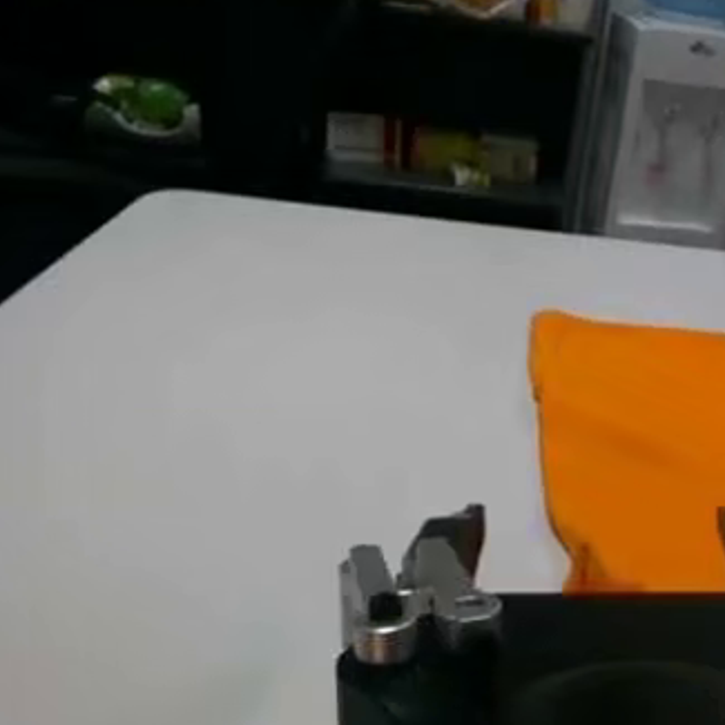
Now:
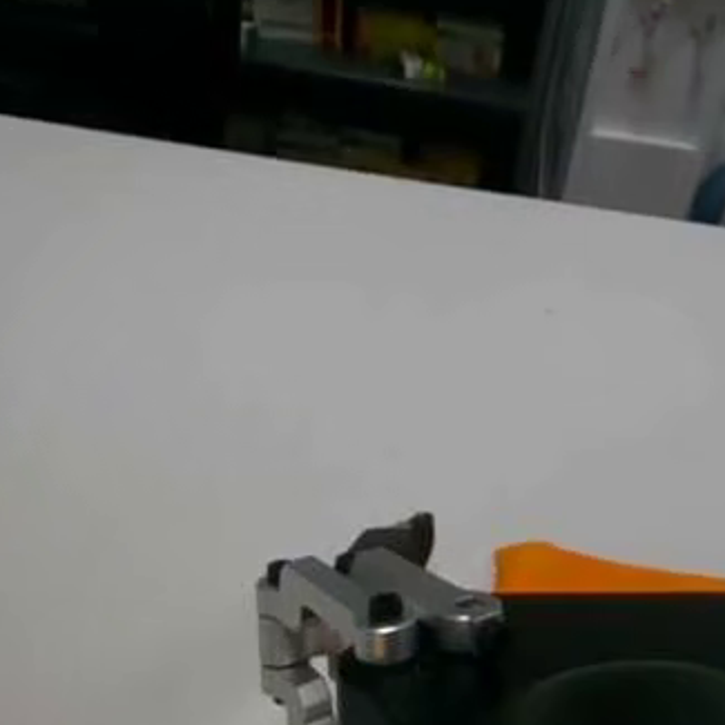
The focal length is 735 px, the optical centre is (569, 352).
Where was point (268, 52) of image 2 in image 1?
[341, 171]
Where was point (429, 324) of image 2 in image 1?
[497, 301]
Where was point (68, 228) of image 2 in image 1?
[263, 253]
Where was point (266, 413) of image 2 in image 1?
[401, 342]
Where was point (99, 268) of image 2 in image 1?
[287, 273]
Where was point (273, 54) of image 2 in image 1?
[345, 172]
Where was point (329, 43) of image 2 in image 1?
[390, 162]
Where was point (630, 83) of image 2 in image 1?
[649, 177]
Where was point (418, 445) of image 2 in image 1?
[495, 358]
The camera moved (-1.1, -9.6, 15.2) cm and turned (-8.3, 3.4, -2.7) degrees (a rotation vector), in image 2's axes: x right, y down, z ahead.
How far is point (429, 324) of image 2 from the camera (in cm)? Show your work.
In image 1: (497, 301)
Lens distortion: small
With the camera's turn undone = (497, 301) rotated by (8.3, -3.4, 2.7) degrees = (456, 187)
Disparity in y = 187 - 324 = -137 px
Pixels from centre = 187 - 352 = -165 px
Depth = (focal length · move down - pixels from centre · move ahead) / disparity = (735 · (-9.6) - (-165) · 15.2) / (-137) = (-7056 - (-2508)) / (-137) = -4548 / (-137) = 33.2 cm
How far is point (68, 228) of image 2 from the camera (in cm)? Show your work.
In image 1: (263, 253)
Lens distortion: small
With the camera's turn undone = (263, 253) rotated by (8.3, -3.4, 2.7) degrees = (207, 121)
Disparity in x = 207 - 68 = 139 px
Pixels from centre = 207 - 569 = -362 px
Depth = (focal length · move right - pixels from centre · move ahead) / disparity = (735 · (-1.1) - (-362) · 15.2) / 139 = (-808.5 - (-5502.4)) / 139 = 4693.9 / 139 = 33.8 cm
